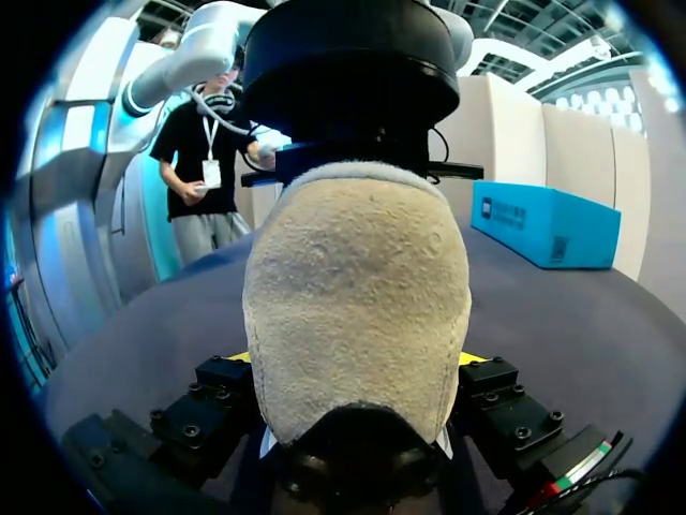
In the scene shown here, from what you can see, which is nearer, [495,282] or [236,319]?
[236,319]

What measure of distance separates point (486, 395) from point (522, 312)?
0.606ft

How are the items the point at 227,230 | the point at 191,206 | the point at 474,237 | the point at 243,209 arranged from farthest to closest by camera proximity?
1. the point at 243,209
2. the point at 227,230
3. the point at 191,206
4. the point at 474,237

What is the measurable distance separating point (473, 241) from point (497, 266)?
6.04 inches

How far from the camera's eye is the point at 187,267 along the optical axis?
1.080 feet

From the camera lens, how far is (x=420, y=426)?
0.053m

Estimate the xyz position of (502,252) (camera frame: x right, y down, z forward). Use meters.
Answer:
(0.285, -0.023, 0.381)

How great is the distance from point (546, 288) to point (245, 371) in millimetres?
351

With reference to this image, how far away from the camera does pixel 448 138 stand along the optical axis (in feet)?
4.923

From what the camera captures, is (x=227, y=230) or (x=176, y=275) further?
(x=227, y=230)

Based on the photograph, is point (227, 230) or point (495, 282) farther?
point (227, 230)

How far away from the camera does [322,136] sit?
0.095 m

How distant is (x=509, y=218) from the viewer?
0.403m

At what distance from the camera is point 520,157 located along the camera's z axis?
4.262 ft

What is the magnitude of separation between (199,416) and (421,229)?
0.088 metres

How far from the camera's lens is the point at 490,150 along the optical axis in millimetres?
1315

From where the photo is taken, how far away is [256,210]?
2.128 m

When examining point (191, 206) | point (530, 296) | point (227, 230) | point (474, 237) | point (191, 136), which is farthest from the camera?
point (227, 230)

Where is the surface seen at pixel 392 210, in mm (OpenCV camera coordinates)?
(9, -13, 54)

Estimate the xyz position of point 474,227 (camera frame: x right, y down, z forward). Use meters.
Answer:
(0.342, -0.106, 0.595)

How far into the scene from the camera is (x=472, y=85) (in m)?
1.166

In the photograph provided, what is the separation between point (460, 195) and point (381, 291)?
1872 millimetres

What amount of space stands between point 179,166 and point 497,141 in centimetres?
189.4
